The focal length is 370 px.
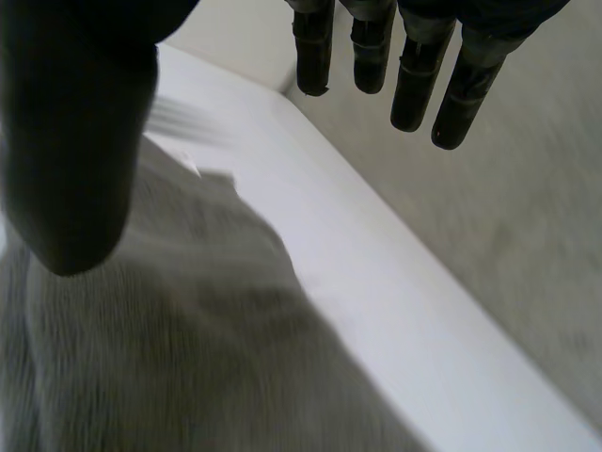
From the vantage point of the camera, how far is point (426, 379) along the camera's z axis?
0.399 metres

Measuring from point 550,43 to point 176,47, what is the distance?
2.104ft

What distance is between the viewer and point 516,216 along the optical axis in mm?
597

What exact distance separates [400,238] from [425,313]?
0.174m

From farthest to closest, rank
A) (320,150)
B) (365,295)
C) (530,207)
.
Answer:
(320,150)
(530,207)
(365,295)

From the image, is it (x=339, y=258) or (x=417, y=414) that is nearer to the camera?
(x=417, y=414)

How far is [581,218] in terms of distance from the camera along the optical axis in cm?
54.3

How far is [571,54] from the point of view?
55.6cm

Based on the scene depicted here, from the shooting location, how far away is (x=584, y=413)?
53.3 centimetres

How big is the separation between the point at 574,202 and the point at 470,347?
0.270 meters

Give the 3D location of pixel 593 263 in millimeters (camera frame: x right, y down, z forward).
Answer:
(428, 58, 532)

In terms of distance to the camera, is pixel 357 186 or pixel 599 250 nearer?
pixel 599 250

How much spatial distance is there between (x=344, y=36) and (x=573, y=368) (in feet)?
2.473

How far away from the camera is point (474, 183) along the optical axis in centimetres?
64.1

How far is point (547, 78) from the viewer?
22.63 inches

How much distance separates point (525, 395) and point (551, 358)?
10.8 centimetres

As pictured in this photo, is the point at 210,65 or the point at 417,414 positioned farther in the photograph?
the point at 210,65

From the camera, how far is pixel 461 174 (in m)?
0.656

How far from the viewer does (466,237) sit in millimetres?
646

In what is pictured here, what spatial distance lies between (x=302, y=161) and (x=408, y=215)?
23.6 centimetres

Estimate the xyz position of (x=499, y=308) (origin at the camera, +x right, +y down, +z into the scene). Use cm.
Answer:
(33.3, 14.2, 61.0)

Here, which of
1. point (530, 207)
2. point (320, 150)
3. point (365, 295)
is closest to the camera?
point (365, 295)

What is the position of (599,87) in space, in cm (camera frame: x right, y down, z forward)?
(43.9, -19.7, 53.4)
